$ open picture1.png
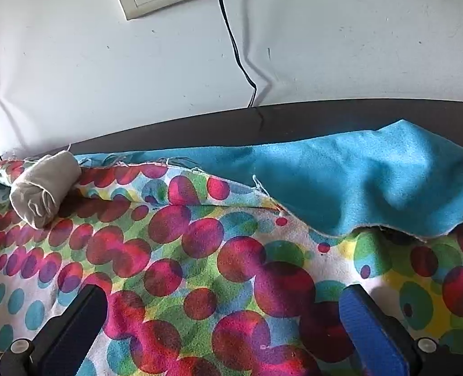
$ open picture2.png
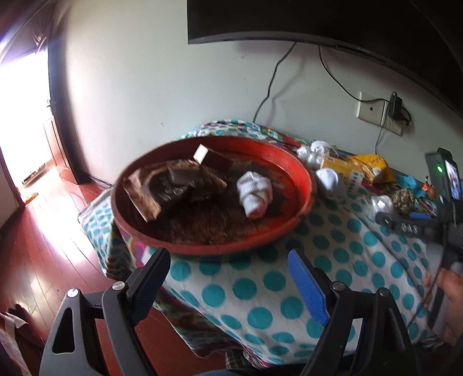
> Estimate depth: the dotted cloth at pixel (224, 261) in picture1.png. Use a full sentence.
The scene depth at the dotted cloth at pixel (224, 261) in picture1.png is 0.146 m.
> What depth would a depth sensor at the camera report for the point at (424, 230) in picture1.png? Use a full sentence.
Seen from the camera, the point at (424, 230) in picture1.png lies at a depth of 0.116 m.
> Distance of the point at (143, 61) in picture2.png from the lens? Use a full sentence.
The point at (143, 61) in picture2.png is at a depth of 0.540 m.
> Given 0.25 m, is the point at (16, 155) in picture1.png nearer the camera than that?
No.
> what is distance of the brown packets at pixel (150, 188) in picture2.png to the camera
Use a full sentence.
The distance from the camera to the brown packets at pixel (150, 188) in picture2.png is 0.227 m.
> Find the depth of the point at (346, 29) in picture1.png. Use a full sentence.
The distance between the lens and the point at (346, 29) in picture1.png is 0.224 m.
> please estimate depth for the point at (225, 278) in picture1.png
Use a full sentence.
The distance from the camera to the point at (225, 278) in picture1.png is 0.138 m.
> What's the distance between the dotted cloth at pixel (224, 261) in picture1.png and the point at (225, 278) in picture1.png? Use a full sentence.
Taking depth into account, the dotted cloth at pixel (224, 261) in picture1.png and the point at (225, 278) in picture1.png are 0.010 m apart.
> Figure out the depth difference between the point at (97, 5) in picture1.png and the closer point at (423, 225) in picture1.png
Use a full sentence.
Depth-wise, the point at (97, 5) in picture1.png exceeds the point at (423, 225) in picture1.png by 0.104 m.
